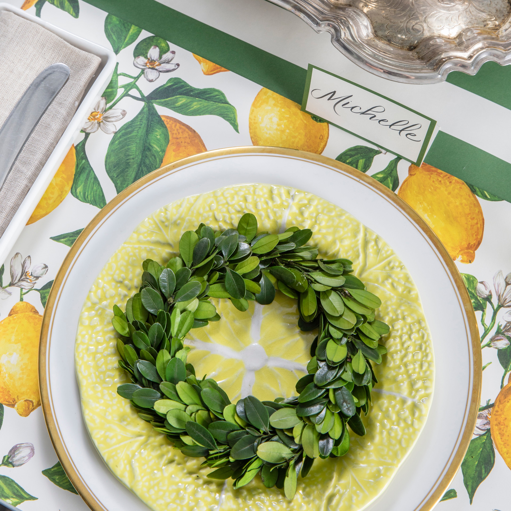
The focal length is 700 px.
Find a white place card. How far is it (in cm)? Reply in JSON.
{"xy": [368, 115], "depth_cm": 45.9}
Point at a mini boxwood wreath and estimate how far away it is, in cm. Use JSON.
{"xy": [251, 417], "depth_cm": 39.6}
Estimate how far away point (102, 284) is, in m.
0.432
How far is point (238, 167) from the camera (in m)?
0.456
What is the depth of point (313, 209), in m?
0.441
